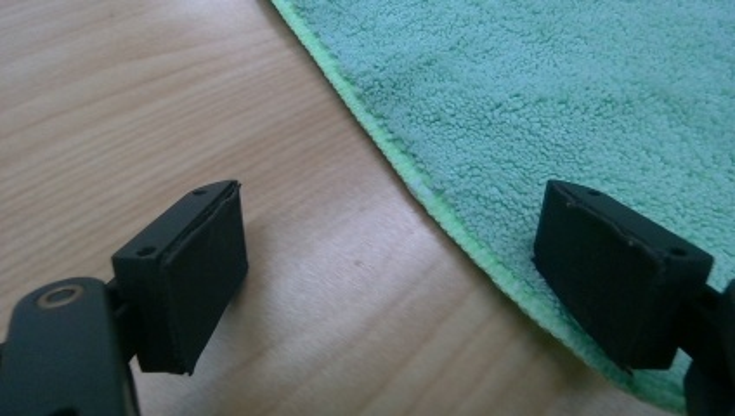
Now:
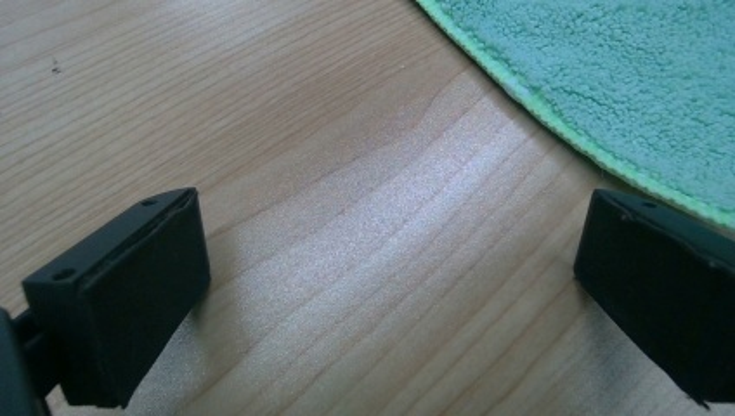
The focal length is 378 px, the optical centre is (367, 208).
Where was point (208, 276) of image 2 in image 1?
on the gripper
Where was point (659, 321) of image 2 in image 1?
on the gripper
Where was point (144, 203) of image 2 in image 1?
on the gripper
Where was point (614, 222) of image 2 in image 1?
on the gripper
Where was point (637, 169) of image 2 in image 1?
hidden
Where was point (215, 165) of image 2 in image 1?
hidden
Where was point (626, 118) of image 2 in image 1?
hidden
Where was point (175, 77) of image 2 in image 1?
[105, 214]
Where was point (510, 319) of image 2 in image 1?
out of view
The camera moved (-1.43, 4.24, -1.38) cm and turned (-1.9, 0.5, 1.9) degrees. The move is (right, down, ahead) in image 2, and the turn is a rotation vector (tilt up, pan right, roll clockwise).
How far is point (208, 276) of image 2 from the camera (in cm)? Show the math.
Same point in image 1: it moves with the camera, so can't triangulate
Depth: about 9.3 cm
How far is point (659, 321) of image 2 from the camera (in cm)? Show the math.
Same point in image 1: it moves with the camera, so can't triangulate
Depth: about 6.7 cm
